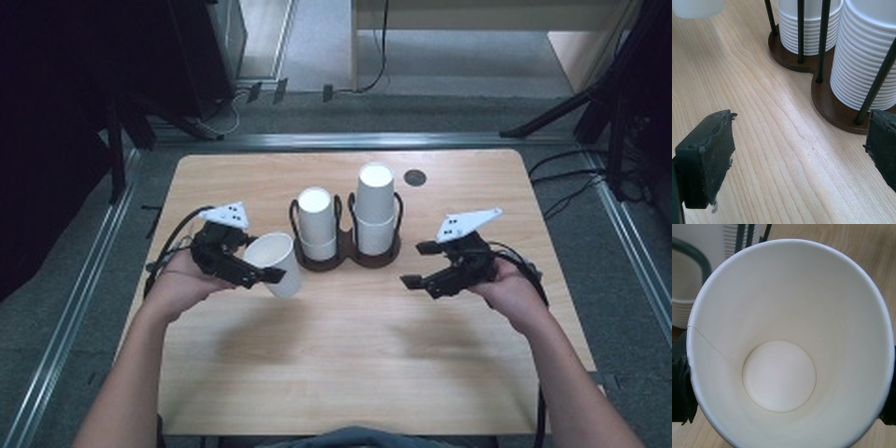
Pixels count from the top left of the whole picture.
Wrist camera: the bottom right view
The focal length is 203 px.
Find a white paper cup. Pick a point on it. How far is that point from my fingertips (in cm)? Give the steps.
Where the fingertips would meet: pixel (774, 339), depth ≈ 11.2 cm
White paper cup: pixel (791, 345), depth ≈ 13.5 cm
Ahead = object depth − fingertip depth = 13.5 − 11.2 = 2.3 cm
Right of the fingertips ≈ 1.4 cm
Down from the fingertips ≈ 0.5 cm
Total distance = √(ahead² + right² + down²) = √(2.3² + 1.4² + 0.5²) = 2.7 cm
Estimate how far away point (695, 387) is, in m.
0.069
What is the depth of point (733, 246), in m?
0.181
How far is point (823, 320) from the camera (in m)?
0.097
